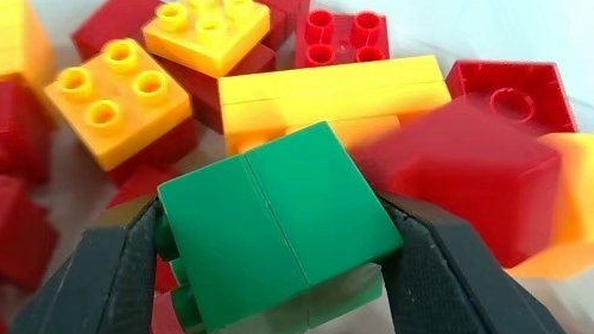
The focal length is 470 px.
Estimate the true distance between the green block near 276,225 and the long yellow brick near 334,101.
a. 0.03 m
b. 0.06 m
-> b.
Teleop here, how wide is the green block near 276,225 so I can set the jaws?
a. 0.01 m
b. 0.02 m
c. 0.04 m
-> c.
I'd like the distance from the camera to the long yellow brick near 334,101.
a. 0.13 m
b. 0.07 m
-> a.
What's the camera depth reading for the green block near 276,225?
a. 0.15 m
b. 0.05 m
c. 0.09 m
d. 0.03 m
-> c.
